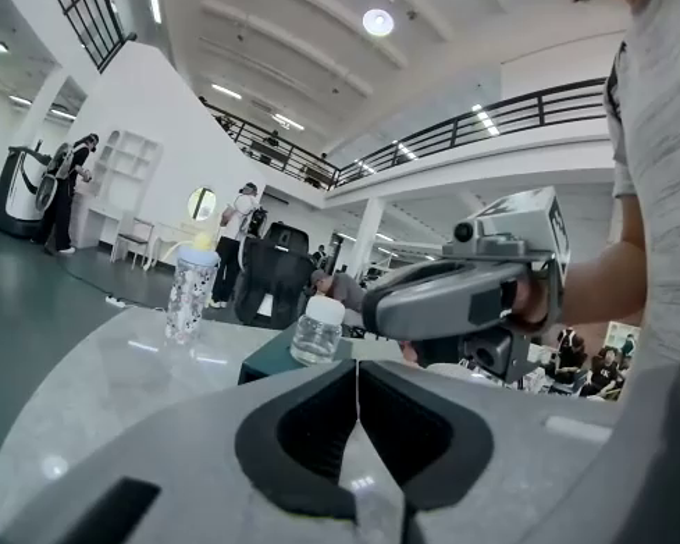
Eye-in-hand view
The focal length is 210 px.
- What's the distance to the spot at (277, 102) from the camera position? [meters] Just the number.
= 4.845
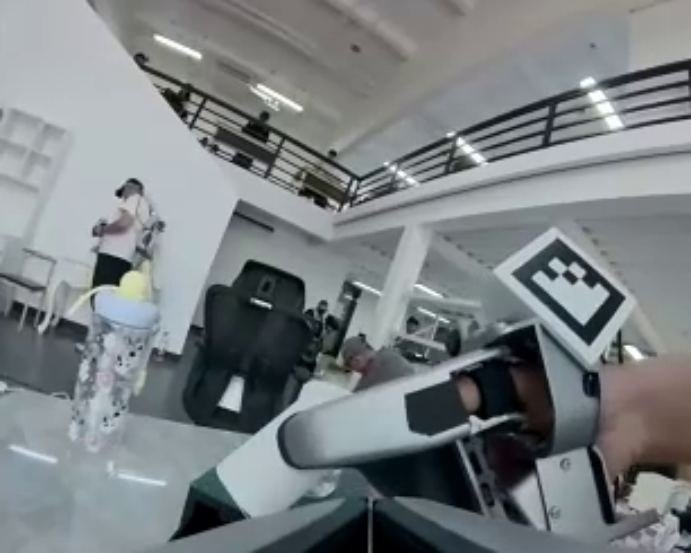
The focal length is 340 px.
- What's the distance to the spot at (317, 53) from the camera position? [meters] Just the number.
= 5.508
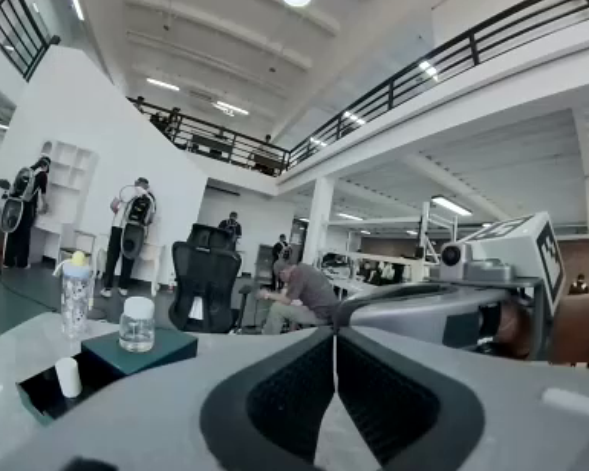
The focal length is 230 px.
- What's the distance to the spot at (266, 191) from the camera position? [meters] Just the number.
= 5.659
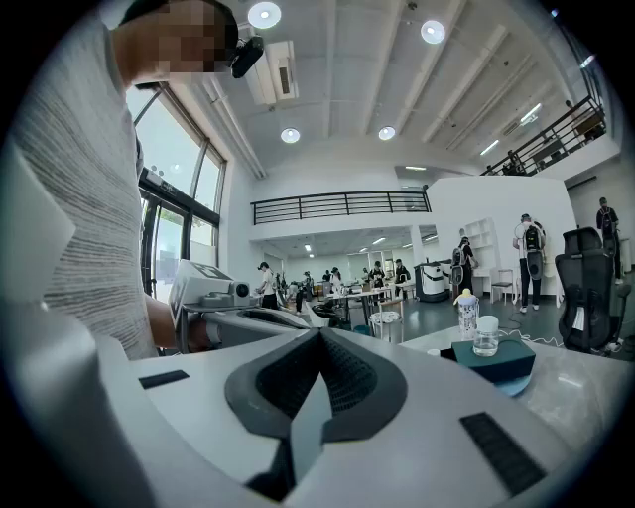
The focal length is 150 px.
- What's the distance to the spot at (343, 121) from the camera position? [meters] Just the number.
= 3.747
